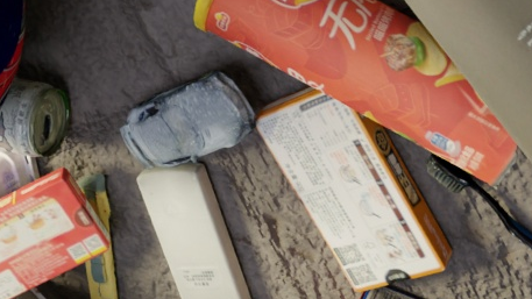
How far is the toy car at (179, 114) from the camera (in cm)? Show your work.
Edges: (127, 149), (247, 99)
Physical span ≈ 9.3 cm
Apparent span = sqrt((247 - 127)^2 + (149 - 99)^2) = 130 px
Focal length ≈ 1070 px
Depth = focal length * physical span / apparent span = 1070 * 9.3 / 130 = 76.5 cm
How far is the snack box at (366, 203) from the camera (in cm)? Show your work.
Edges: (301, 91), (412, 277)
Physical span ≈ 15.1 cm
Apparent span = sqrt((412 - 301)^2 + (277 - 91)^2) = 217 px
Depth = focal length * physical span / apparent span = 1070 * 15.1 / 217 = 74.5 cm
